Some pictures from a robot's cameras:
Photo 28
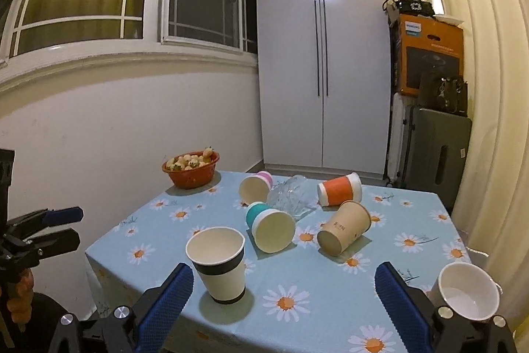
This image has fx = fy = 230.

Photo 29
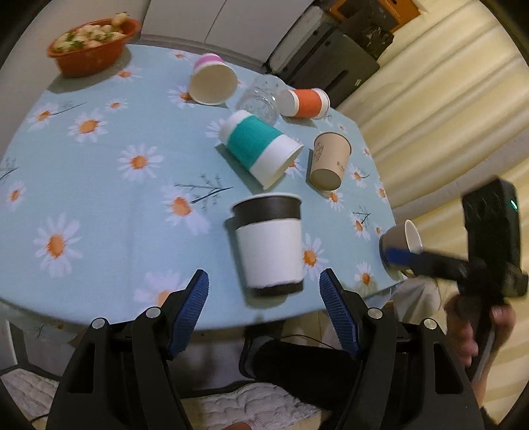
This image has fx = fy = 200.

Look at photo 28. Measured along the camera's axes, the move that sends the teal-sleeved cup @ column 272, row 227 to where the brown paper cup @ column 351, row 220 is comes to 13.4 centimetres to the right, 1.0 centimetres up and 0.2 centimetres back.
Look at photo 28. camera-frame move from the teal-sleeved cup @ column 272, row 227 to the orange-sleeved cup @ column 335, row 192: 13.4 centimetres to the right, 6.3 centimetres up and 12.0 centimetres forward
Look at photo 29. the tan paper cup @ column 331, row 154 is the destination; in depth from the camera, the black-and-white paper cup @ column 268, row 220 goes farther
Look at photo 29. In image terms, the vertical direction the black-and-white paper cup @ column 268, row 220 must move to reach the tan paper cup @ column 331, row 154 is up.
